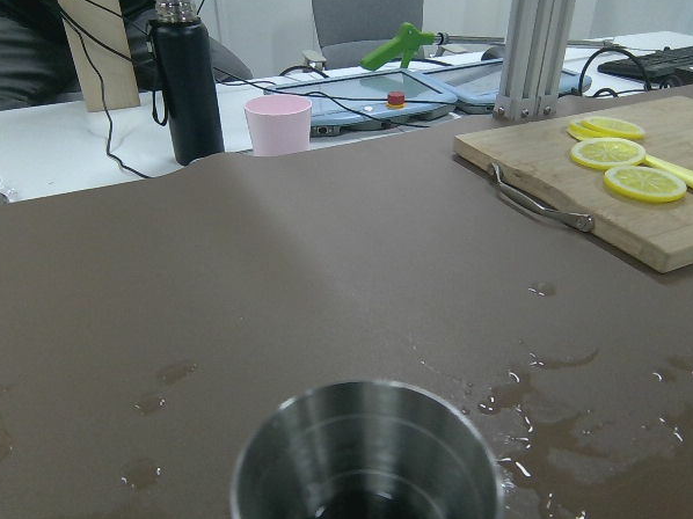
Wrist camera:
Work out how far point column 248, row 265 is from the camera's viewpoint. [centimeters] 36.2 cm
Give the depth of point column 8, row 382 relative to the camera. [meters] 0.273 m
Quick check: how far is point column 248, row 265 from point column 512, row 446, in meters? 0.203 m
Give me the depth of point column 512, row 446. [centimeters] 23.8 cm
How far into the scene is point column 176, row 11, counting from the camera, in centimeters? 67.3 cm
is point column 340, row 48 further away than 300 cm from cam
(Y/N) N
